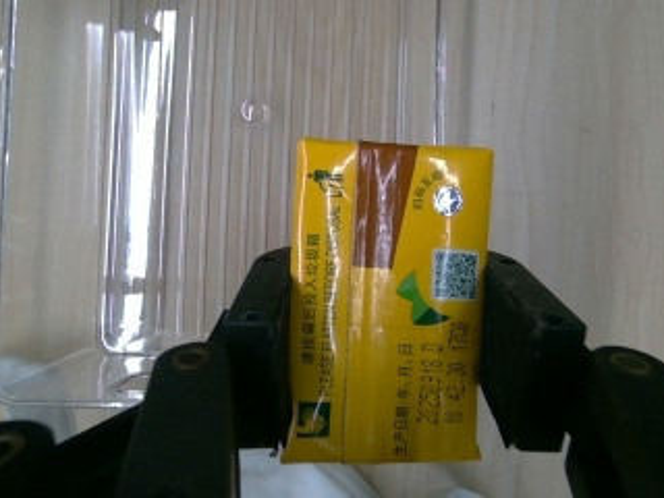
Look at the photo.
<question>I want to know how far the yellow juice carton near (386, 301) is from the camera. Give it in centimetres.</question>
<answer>7.4 centimetres</answer>
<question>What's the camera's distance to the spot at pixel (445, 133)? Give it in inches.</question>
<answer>9.5 inches</answer>
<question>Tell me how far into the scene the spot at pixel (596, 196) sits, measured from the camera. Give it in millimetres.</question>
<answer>244 millimetres</answer>
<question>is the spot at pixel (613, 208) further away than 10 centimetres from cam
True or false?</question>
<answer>true</answer>
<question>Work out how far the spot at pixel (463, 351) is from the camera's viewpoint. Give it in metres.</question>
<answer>0.077 metres</answer>
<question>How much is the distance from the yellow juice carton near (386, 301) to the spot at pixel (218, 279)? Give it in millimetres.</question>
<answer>174 millimetres</answer>
